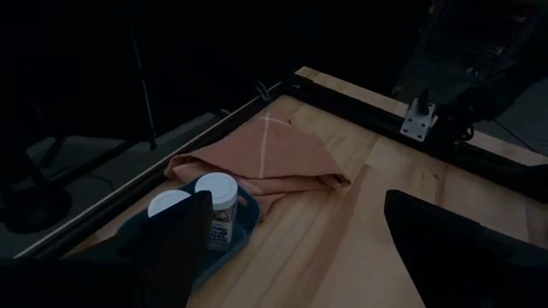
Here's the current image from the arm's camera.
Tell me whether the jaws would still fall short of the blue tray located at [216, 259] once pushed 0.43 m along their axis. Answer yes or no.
no
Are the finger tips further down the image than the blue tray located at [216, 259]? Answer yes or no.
no
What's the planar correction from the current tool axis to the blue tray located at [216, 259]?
left 0.085 m; down 0.183 m
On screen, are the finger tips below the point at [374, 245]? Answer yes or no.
no
